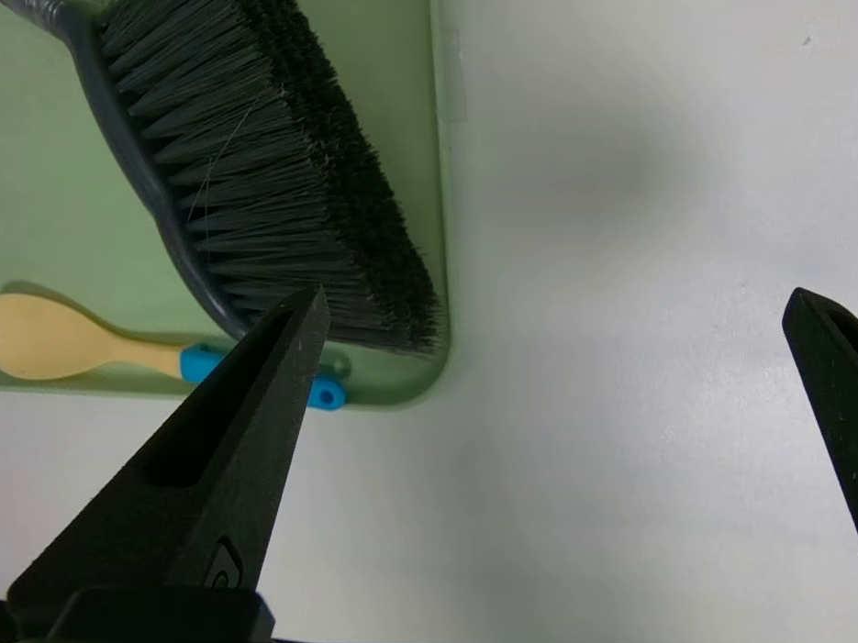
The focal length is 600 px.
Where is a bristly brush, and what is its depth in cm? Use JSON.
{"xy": [246, 157], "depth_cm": 18.7}
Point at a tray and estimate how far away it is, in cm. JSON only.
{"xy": [30, 221], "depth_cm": 26.4}
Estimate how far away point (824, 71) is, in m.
0.197
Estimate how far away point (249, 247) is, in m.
0.191
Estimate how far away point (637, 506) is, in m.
0.248
